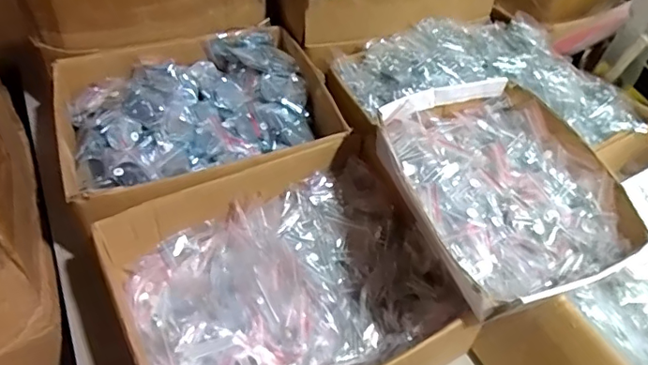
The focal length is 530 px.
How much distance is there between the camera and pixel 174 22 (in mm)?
699

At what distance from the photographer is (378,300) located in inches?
21.84

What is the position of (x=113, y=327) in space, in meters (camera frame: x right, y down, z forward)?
(-0.326, 0.225, 0.815)

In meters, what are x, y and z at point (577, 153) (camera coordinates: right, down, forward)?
(0.251, -0.029, 0.522)

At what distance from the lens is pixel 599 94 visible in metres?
0.673

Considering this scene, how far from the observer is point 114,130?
0.618 metres

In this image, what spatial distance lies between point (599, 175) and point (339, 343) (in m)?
0.302

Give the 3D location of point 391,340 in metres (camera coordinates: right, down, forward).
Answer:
(0.067, 0.157, 0.526)

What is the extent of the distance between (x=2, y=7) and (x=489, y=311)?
1260 millimetres

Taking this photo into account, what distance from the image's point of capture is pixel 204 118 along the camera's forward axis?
696 millimetres

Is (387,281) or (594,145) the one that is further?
(594,145)

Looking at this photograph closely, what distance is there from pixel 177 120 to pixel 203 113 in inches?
2.24

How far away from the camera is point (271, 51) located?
0.716 meters

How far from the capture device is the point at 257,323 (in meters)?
0.529

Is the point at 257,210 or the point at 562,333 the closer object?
the point at 562,333

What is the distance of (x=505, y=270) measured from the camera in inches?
18.50

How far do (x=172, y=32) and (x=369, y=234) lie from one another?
1.261 feet

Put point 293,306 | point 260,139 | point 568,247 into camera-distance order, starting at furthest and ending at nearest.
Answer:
point 260,139 → point 293,306 → point 568,247

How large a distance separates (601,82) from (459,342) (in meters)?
0.413

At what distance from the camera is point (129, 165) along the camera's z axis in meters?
0.585

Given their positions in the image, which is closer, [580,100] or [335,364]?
[335,364]

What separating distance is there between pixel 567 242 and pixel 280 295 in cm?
27.6

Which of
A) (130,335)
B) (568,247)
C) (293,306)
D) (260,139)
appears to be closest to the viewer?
(130,335)
